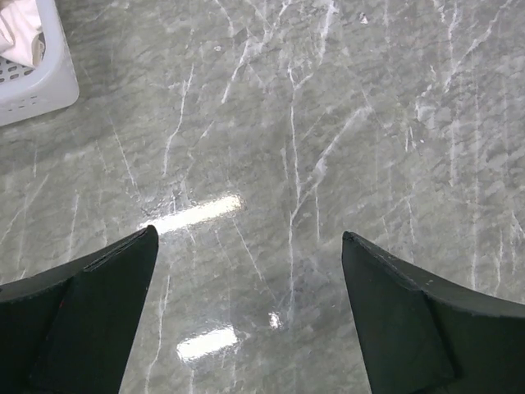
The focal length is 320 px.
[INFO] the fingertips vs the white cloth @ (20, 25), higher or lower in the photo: lower
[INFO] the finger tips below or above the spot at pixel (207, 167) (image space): below
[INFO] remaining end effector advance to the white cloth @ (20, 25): 27 centimetres
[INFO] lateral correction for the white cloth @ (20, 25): left
